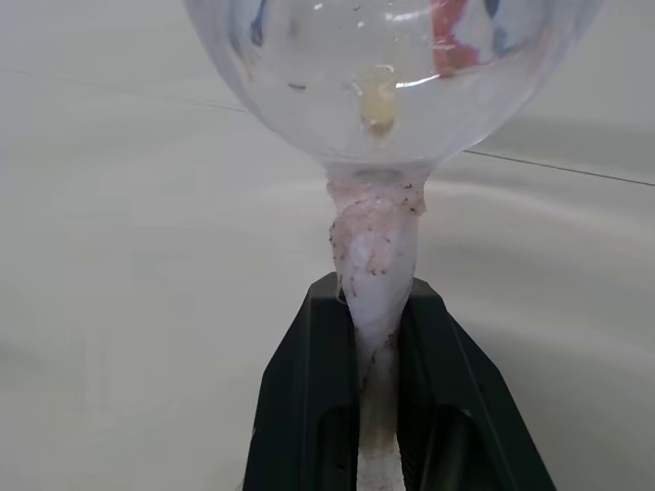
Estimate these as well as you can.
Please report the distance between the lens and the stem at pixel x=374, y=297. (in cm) roughly 6.8 cm
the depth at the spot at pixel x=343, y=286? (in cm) roughly 7.1 cm
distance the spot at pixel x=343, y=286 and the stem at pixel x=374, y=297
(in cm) roughly 0.6 cm
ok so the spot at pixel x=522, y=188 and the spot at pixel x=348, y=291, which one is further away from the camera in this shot the spot at pixel x=522, y=188
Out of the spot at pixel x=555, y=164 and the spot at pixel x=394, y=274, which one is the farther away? the spot at pixel x=555, y=164
